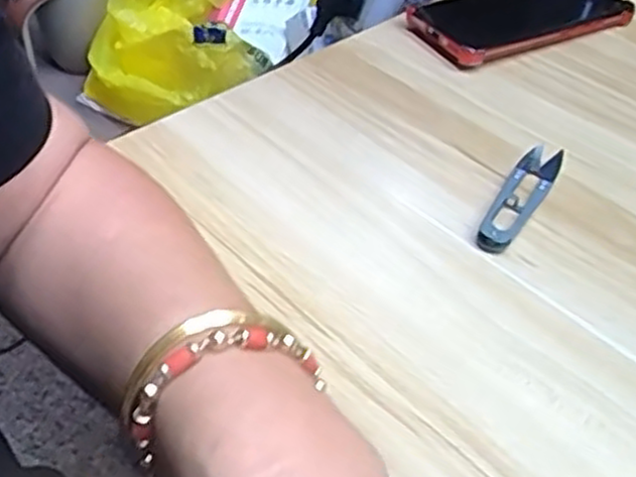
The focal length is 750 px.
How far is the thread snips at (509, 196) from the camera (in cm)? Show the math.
Opposite edges: (561, 149), (487, 252)
True size ≈ 7.2 cm
Size in the image = √((561 − 487)² + (252 − 149)²) = 127 px
Distance from the camera = focal length × true size / size in the image = 750 × 7.2 / 127 = 42.5 cm
